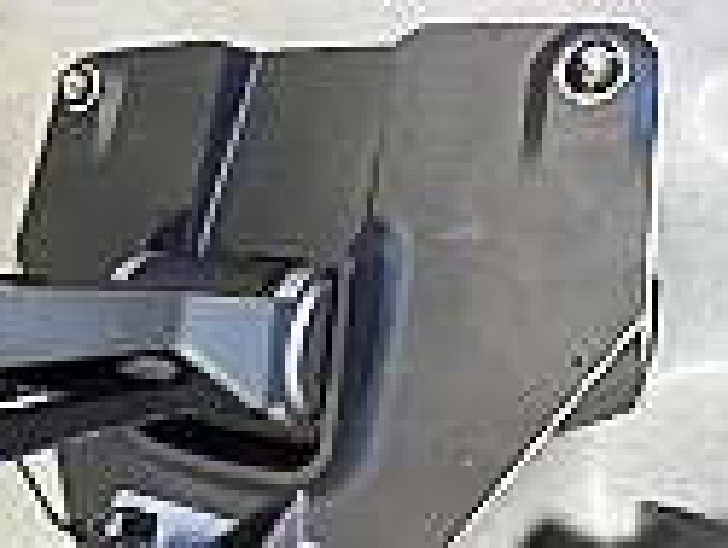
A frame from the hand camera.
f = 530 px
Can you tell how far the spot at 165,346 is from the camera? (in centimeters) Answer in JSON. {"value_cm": 29.1}
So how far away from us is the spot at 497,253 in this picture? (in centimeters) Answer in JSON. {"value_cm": 41.2}
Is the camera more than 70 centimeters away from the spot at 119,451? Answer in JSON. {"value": false}
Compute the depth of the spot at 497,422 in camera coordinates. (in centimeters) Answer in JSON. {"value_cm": 38.6}
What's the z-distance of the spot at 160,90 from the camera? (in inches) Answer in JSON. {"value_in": 22.8}
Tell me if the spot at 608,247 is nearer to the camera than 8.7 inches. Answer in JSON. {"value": false}
